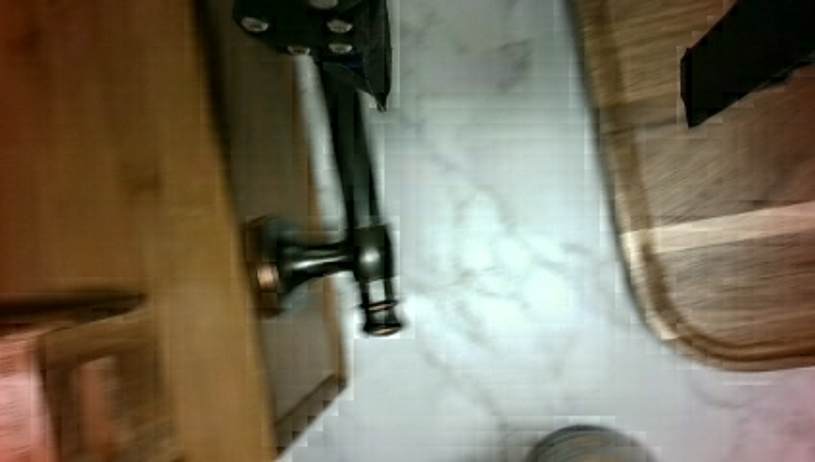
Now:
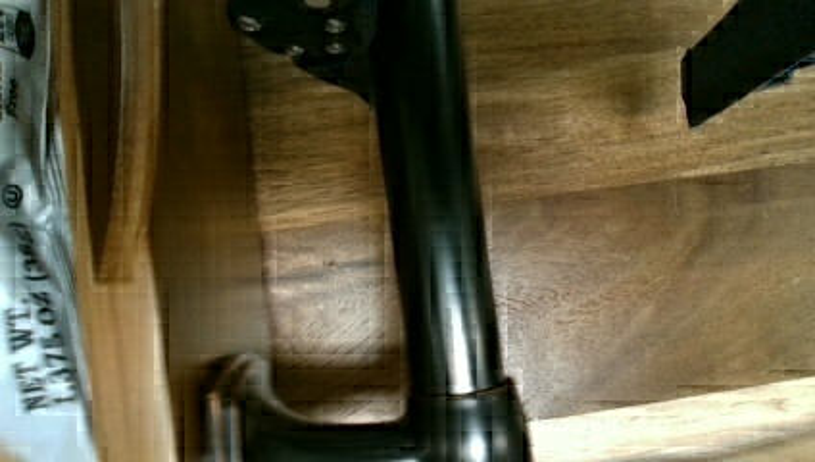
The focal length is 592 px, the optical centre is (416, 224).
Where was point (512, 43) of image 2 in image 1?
out of view
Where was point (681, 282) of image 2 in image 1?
out of view
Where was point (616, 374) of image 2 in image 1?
out of view
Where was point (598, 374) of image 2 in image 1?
out of view
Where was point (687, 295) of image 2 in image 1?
out of view
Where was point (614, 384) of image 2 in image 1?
out of view
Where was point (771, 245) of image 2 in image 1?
out of view
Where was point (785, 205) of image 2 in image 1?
out of view
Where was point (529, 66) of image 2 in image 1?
out of view
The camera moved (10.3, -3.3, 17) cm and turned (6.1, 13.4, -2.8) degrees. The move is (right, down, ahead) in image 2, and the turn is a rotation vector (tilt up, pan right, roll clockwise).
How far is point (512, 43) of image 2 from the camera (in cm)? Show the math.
Match in image 1: out of view, so can't triangulate
Estimated depth ≈ 20.3 cm
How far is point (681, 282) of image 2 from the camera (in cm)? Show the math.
Match in image 1: out of view, so can't triangulate
Estimated depth ≈ 20.1 cm
